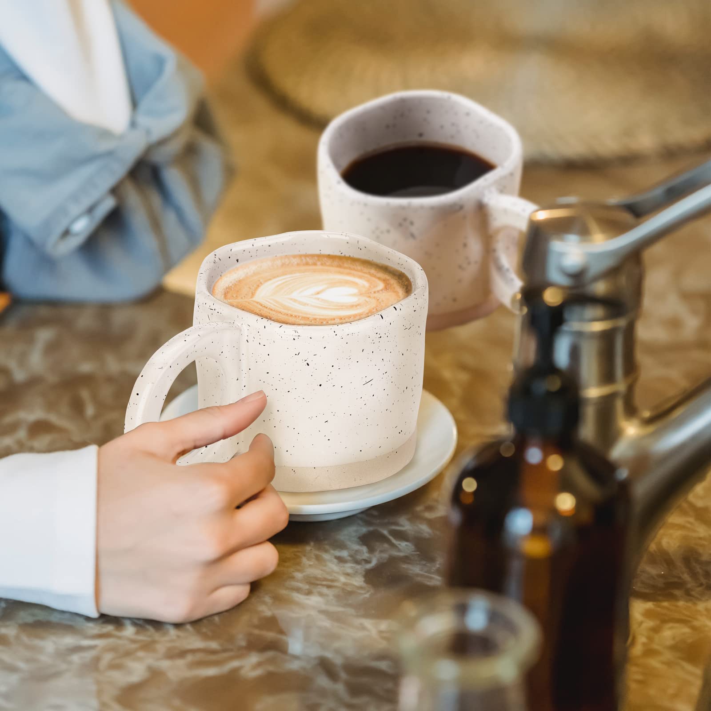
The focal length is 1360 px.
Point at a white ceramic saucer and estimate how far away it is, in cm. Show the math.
Pixel: (368, 494)
Opposite edges: (161, 417), (446, 464)
Apparent size = √((446 - 161)² + (464 - 417)²) = 289 px
Physical size ≈ 11.2 cm
Distance = focal length × physical size / apparent size = 1360 × 11.2 / 289 = 52.7 cm
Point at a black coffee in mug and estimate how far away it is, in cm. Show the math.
Pixel: (415, 170)
Opposite edges: (341, 173), (493, 165)
Apparent size = √((493 - 341)² + (173 - 165)²) = 152 px
Physical size ≈ 7.0 cm
Distance = focal length × physical size / apparent size = 1360 × 7.0 / 152 = 62.6 cm
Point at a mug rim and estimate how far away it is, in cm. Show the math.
Pixel: (285, 238)
Opposite edges: (195, 281), (426, 277)
Apparent size = √((426 - 195)² + (281 - 277)²) = 231 px
Physical size ≈ 8.6 cm
Distance = focal length × physical size / apparent size = 1360 × 8.6 / 231 = 50.6 cm
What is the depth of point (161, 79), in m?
0.705
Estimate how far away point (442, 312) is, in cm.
60.1
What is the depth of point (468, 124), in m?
0.618
